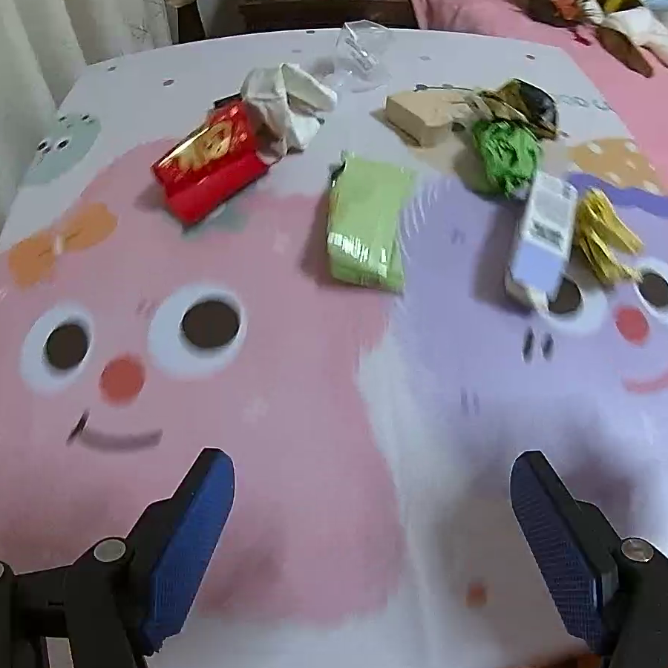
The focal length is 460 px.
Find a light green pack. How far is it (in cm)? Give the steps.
Position in the image: (364, 221)
Edges: (326, 217), (400, 227)
Apparent span = sqrt((400 - 326)^2 + (227 - 217)^2) = 75 px
Actual span: about 5.6 cm
Distance = focal length * actual span / apparent span = 460 * 5.6 / 75 = 34.3 cm
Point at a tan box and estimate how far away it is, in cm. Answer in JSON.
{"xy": [423, 117], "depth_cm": 39.6}
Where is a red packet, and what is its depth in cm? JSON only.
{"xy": [211, 162], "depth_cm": 34.5}
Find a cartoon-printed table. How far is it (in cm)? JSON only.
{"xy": [278, 429], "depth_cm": 28.3}
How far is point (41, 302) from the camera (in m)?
0.309
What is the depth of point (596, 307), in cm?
34.0
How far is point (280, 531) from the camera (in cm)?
25.5
